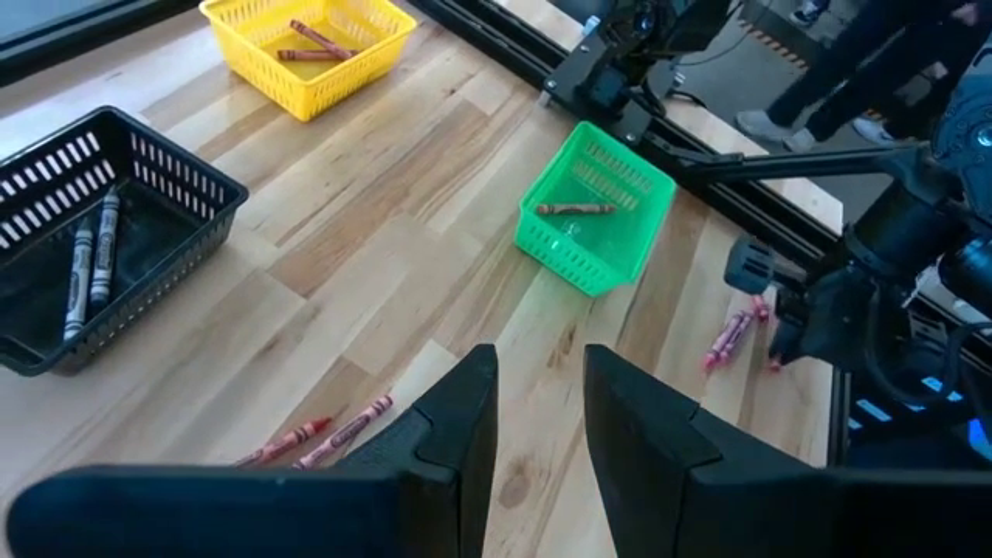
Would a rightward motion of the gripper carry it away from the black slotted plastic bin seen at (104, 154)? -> yes
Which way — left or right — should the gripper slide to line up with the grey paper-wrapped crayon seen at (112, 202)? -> left
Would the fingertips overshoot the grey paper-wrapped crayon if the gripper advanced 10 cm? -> no
